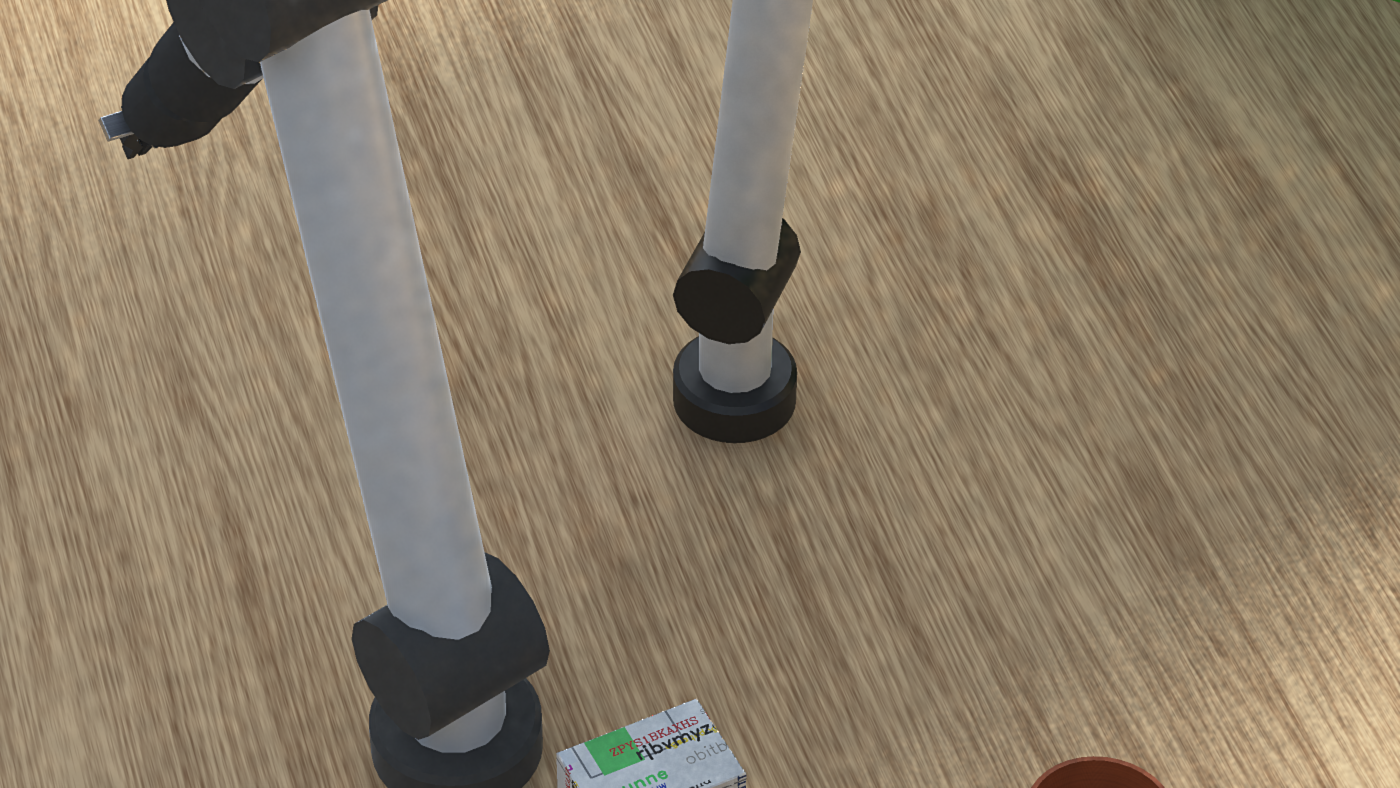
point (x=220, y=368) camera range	241 centimeters.
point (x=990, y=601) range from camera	226 centimeters.
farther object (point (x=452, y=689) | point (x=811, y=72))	Point (x=811, y=72).
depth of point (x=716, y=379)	234 centimeters.
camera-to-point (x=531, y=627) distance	208 centimeters.
